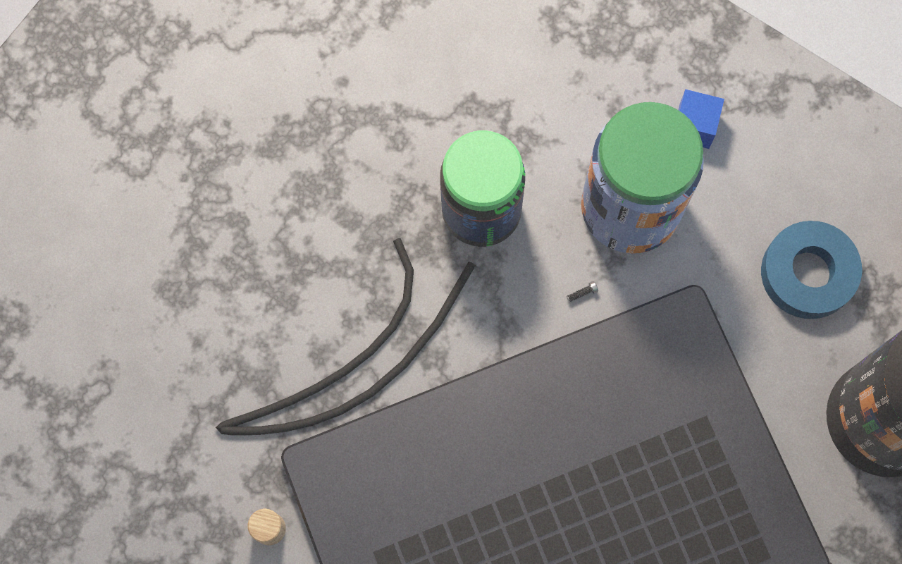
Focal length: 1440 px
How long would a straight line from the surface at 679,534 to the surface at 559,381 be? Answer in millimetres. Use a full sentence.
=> In the real scene, the surface at 679,534 and the surface at 559,381 are separated by 140 mm, point to point.
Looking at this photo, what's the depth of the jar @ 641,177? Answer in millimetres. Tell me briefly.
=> The camera is separated from the jar @ 641,177 by 982 mm.
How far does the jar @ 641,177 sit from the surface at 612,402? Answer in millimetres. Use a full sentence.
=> The estimated distance from the jar @ 641,177 to the surface at 612,402 is 180 mm.
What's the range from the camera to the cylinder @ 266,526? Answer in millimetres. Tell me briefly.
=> The cylinder @ 266,526 is at a depth of 1026 mm.
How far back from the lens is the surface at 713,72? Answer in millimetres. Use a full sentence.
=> In this image, the depth of the surface at 713,72 is roughly 1140 mm.
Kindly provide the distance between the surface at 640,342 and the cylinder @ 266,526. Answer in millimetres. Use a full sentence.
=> A string stretched from the surface at 640,342 to the cylinder @ 266,526 would measure 305 mm.
